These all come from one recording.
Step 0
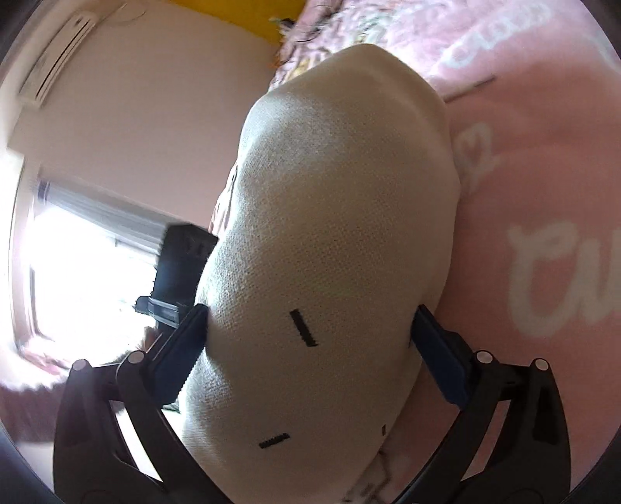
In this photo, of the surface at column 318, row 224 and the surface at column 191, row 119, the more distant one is the surface at column 191, row 119.
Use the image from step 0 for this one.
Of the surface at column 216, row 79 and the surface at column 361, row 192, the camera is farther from the surface at column 216, row 79.
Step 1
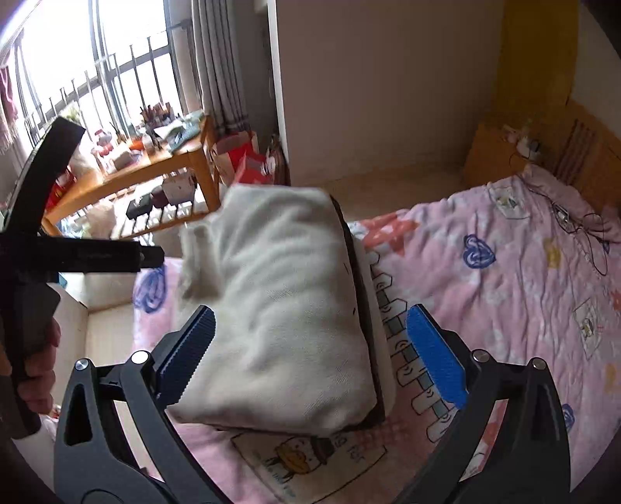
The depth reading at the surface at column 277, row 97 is 994 millimeters.
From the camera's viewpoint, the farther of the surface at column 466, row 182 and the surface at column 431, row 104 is the surface at column 466, row 182.
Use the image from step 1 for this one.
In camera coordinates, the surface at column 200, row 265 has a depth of 290 millimeters.
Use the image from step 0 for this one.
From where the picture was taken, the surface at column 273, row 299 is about 90 millimeters away.
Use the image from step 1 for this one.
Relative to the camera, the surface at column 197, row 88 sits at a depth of 1108 millimeters.
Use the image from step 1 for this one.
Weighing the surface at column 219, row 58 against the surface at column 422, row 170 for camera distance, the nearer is the surface at column 219, row 58.
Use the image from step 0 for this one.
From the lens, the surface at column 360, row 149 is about 104 millimeters away.
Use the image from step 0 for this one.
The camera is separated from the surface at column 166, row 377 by 64 millimeters.
